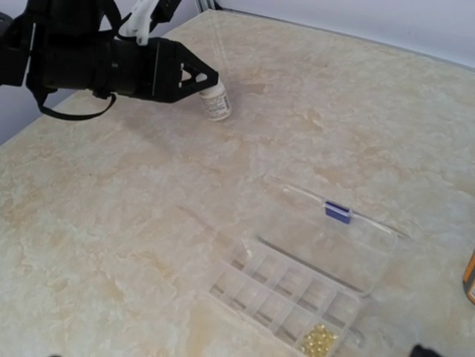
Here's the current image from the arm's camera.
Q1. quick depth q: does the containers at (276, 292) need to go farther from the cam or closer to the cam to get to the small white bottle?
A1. Farther.

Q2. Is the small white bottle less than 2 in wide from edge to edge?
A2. Yes.

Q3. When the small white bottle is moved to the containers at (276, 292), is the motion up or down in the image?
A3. Down.

